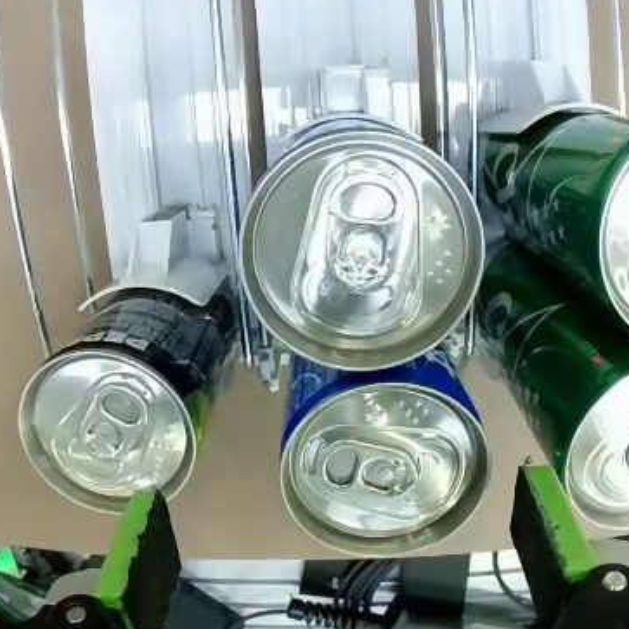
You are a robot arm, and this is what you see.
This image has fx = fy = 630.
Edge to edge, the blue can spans 4.9 cm.
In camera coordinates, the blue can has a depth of 14.6 cm.
